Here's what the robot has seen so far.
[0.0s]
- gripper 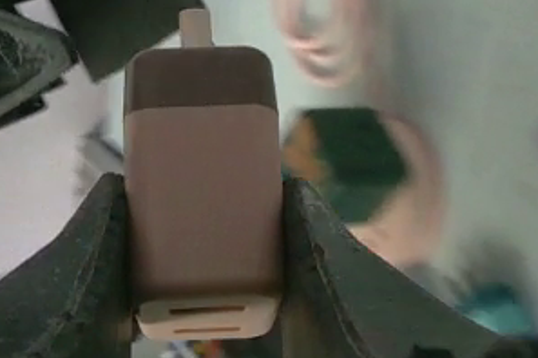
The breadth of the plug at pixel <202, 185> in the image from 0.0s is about 25 mm.
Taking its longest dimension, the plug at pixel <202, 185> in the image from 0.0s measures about 60 mm.
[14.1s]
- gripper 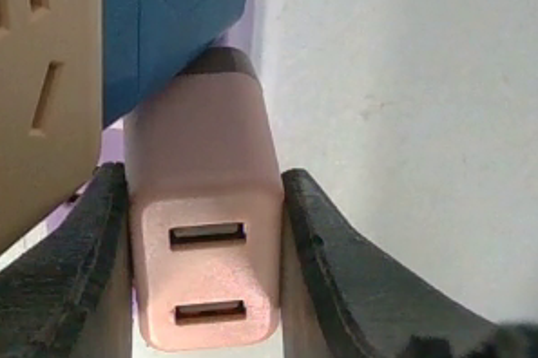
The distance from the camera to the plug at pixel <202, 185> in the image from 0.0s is 126 mm.
